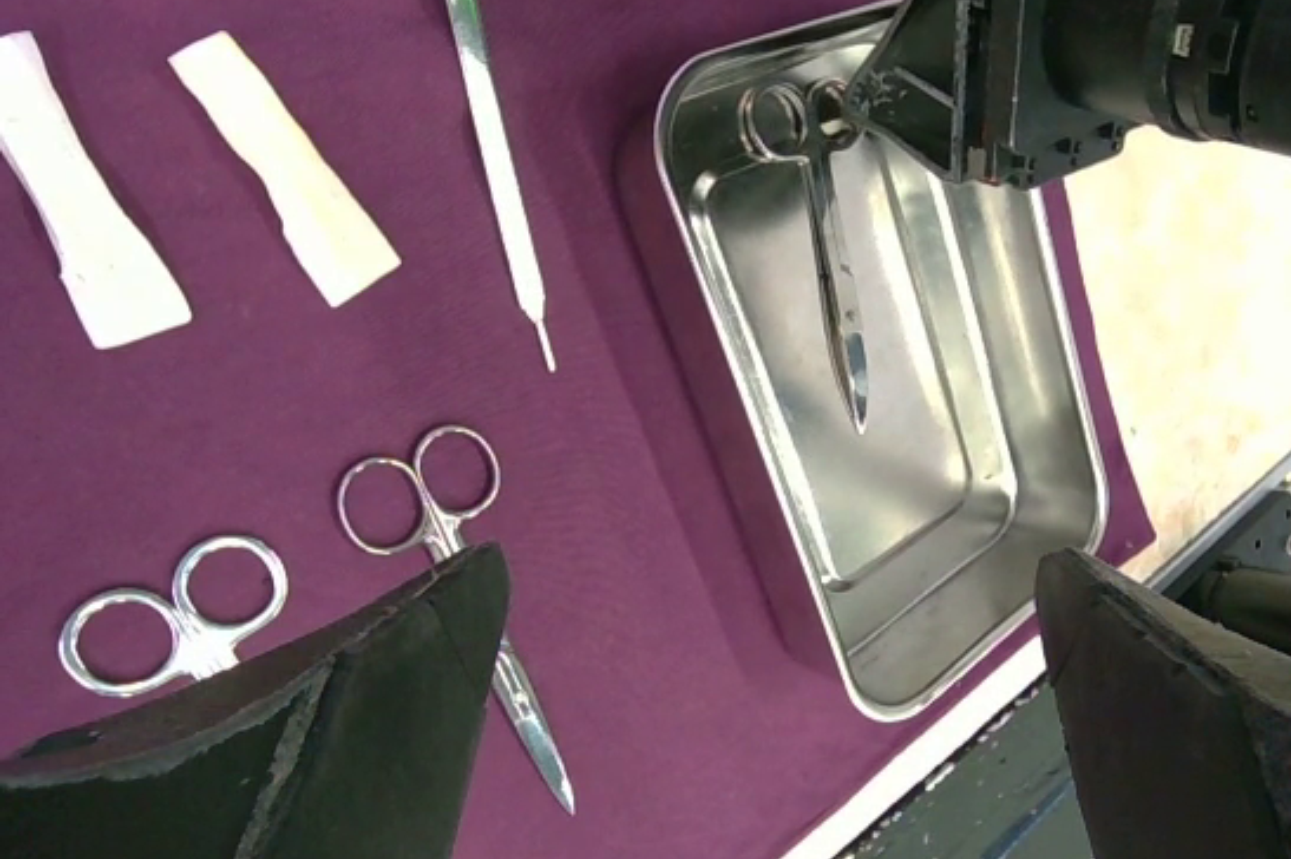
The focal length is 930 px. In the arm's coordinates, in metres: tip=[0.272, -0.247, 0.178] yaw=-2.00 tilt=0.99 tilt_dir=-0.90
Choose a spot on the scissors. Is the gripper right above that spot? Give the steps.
Scissors: pixel (206, 643)
Where the gripper would land: (479, 503)
Error right in the image ≈ -0.075 m
Error up in the image ≈ -0.034 m
Image right, in the arm's axes = (cos(yaw), sin(yaw)) = (cos(-2.00), sin(-2.00)) = (-0.416, -0.909)
Image up, in the arm's axes = (-sin(yaw), cos(yaw)) = (0.909, -0.416)
Move = error right * image right + error up * image up = -0.075 * (-0.416, -0.909) + (-0.034) * (0.909, -0.416) = (0.000, 0.082) m
Goal = tip + move = (0.272, -0.247) + (0.000, 0.082) = (0.272, -0.165) m
Length of the move = sqrt(0.000^2 + 0.082^2) = 0.082 m
Lined up (within 0.02 m)? 0.082 >= 0.02, so no
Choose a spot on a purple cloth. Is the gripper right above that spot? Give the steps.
Purple cloth: pixel (711, 746)
Where the gripper would land: (479, 503)
Error right in the image ≈ 0.088 m
Error up in the image ≈ -0.097 m
Image right, in the arm's axes = (cos(yaw), sin(yaw)) = (cos(-2.00), sin(-2.00)) = (-0.416, -0.909)
Image up, in the arm's axes = (-sin(yaw), cos(yaw)) = (0.909, -0.416)
Move = error right * image right + error up * image up = 0.088 * (-0.416, -0.909) + (-0.097) * (0.909, -0.416) = (-0.125, -0.040) m
Goal = tip + move = (0.272, -0.247) + (-0.125, -0.040) = (0.147, -0.287) m
Length of the move = sqrt((-0.125)^2 + (-0.040)^2) = 0.131 m
Lined up (within 0.02 m)? 0.131 >= 0.02, so no
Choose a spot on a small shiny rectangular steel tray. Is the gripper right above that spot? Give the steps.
Small shiny rectangular steel tray: pixel (900, 536)
Where the gripper would land: (479, 503)
Error right in the image ≈ 0.180 m
Error up in the image ≈ -0.024 m
Image right, in the arm's axes = (cos(yaw), sin(yaw)) = (cos(-2.00), sin(-2.00)) = (-0.416, -0.909)
Image up, in the arm's axes = (-sin(yaw), cos(yaw)) = (0.909, -0.416)
Move = error right * image right + error up * image up = 0.180 * (-0.416, -0.909) + (-0.024) * (0.909, -0.416) = (-0.097, -0.154) m
Goal = tip + move = (0.272, -0.247) + (-0.097, -0.154) = (0.175, -0.401) m
Length of the move = sqrt((-0.097)^2 + (-0.154)^2) = 0.182 m
Lined up (within 0.02 m)? 0.182 >= 0.02, so no
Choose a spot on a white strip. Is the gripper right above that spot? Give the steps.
White strip: pixel (343, 251)
Where the gripper would land: (479, 503)
Error right in the image ≈ -0.040 m
Error up in the image ≈ 0.073 m
Image right, in the arm's axes = (cos(yaw), sin(yaw)) = (cos(-2.00), sin(-2.00)) = (-0.416, -0.909)
Image up, in the arm's axes = (-sin(yaw), cos(yaw)) = (0.909, -0.416)
Move = error right * image right + error up * image up = -0.040 * (-0.416, -0.909) + 0.073 * (0.909, -0.416) = (0.083, 0.006) m
Goal = tip + move = (0.272, -0.247) + (0.083, 0.006) = (0.355, -0.241) m
Length of the move = sqrt(0.083^2 + 0.006^2) = 0.083 m
Lined up (within 0.02 m)? 0.083 >= 0.02, so no
